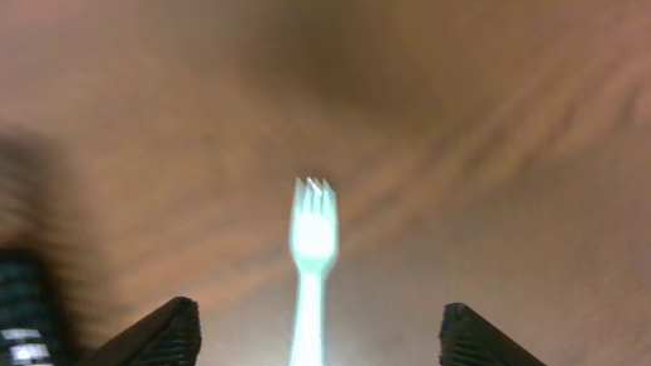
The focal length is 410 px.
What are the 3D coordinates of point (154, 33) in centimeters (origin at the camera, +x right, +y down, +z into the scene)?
(-11.8, -10.4, 28.0)

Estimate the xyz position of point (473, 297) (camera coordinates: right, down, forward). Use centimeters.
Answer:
(9.2, 7.1, 25.6)

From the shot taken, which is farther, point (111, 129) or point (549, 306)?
point (111, 129)

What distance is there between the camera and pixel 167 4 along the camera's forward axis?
281mm

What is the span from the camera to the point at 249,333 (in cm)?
26.0

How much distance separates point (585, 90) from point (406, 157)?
0.405 ft

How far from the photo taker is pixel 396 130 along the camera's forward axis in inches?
10.53

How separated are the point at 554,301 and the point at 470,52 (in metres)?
0.166

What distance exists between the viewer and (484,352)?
74 mm

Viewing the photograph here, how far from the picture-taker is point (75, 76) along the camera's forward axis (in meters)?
0.279

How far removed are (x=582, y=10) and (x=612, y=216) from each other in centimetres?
13.5

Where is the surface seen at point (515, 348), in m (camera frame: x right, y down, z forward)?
(0.034, 0.030, 0.073)

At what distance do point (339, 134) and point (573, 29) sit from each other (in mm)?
168

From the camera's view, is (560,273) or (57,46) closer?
(560,273)

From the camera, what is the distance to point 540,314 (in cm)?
25.4

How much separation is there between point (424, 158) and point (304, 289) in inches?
4.48

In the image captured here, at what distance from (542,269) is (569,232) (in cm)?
2.9

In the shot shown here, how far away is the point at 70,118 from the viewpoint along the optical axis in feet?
0.908

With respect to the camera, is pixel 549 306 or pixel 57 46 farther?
pixel 57 46

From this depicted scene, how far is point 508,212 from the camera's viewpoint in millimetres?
260

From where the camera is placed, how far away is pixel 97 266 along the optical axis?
267 mm
